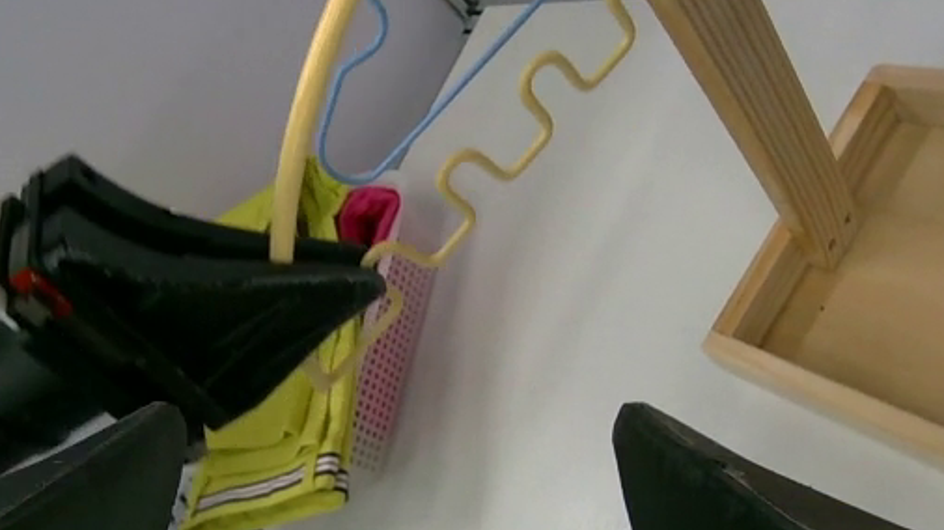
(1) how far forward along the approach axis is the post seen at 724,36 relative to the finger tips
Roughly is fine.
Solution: Looks like 0.26 m.
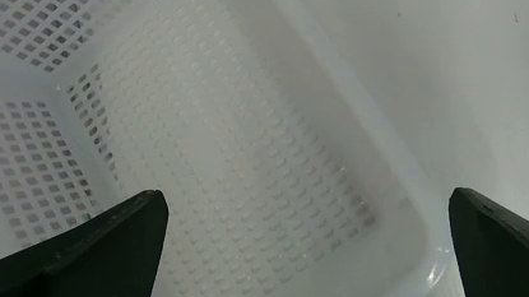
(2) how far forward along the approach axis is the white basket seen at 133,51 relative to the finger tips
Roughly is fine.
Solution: Looks like 0.26 m.
